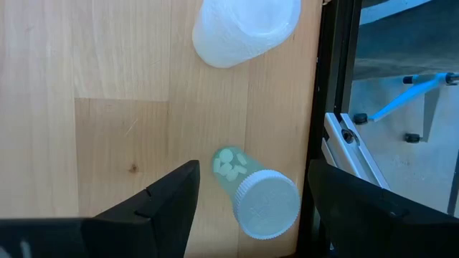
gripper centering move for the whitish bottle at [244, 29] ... Left: 0.6 cm, then up: 6.1 cm.
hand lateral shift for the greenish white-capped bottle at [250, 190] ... Left: 0.3 cm.
